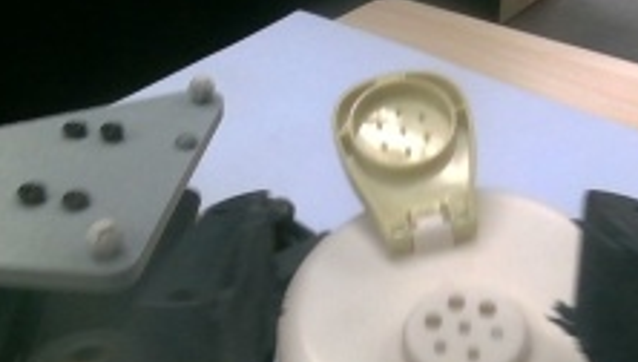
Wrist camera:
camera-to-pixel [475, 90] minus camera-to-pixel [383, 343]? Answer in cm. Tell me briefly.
27.8 cm more distance.

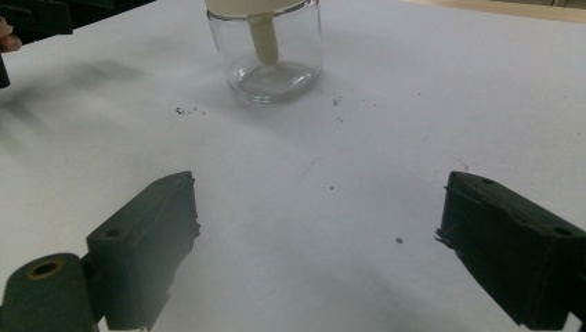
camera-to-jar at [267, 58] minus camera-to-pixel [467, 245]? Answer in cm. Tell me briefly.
13.6 cm more distance.

